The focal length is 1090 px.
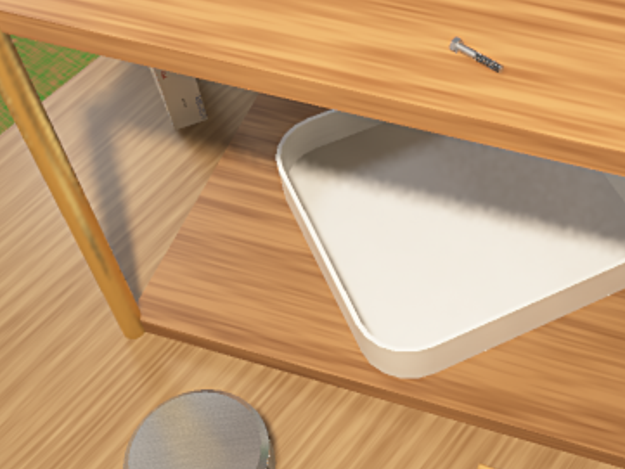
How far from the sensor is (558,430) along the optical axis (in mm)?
658

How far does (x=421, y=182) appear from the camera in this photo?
2.549 ft

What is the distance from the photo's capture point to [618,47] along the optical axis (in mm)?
461

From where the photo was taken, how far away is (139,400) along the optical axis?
0.727m

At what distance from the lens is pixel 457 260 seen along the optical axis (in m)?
0.735

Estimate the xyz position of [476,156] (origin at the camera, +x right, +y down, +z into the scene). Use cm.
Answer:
(11.9, -5.6, 78.5)

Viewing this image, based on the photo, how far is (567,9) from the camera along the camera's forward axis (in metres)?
0.479

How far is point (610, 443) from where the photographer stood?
2.127ft

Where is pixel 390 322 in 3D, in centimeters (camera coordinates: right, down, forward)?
(5.1, 5.7, 71.4)

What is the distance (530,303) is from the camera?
67.3cm

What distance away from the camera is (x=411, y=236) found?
75.1 cm
